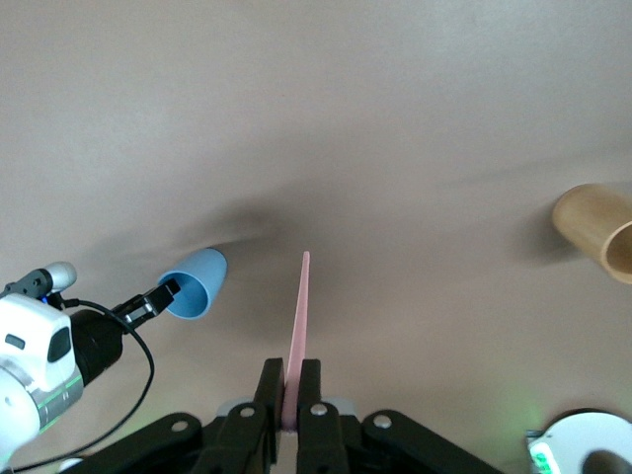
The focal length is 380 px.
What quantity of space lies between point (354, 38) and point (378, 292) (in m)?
0.363

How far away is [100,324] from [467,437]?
65.2 cm

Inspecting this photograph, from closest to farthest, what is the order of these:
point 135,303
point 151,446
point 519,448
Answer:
1. point 151,446
2. point 135,303
3. point 519,448

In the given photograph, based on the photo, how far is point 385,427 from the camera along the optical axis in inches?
4.16

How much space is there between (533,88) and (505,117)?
0.143 feet

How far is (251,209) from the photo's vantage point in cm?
57.7

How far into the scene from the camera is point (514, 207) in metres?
0.522

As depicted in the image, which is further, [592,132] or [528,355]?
[528,355]

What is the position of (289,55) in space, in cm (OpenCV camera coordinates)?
(-3.7, -23.3, 48.5)

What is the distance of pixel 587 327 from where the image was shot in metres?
0.578

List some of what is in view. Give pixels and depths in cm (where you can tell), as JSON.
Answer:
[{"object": "cup", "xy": [195, 282]}, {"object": "chopstick", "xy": [301, 316], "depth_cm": 21.0}]

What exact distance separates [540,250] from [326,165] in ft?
1.075

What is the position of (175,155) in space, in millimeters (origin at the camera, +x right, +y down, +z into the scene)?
(-210, -122, 558)

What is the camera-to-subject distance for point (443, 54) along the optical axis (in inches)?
18.13

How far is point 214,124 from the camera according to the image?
1.749ft

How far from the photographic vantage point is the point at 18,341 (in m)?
0.303

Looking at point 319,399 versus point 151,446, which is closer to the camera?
point 151,446

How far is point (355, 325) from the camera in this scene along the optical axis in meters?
0.635
